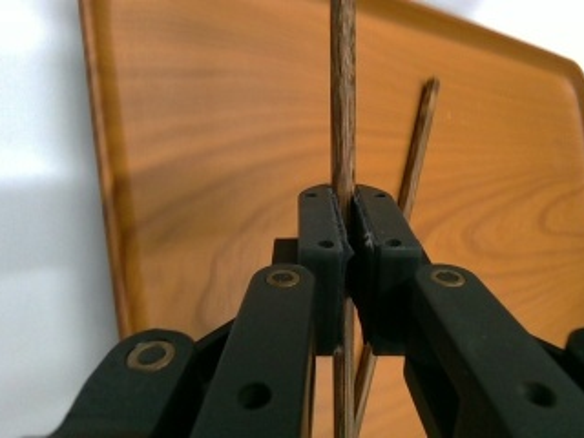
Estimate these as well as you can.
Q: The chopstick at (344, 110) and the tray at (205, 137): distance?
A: 60 mm.
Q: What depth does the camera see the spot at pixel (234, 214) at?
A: 137 mm.
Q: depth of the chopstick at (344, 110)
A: 89 mm.
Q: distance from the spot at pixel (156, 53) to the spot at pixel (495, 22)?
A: 245 mm.
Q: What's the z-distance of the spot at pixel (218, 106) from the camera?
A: 138 mm.
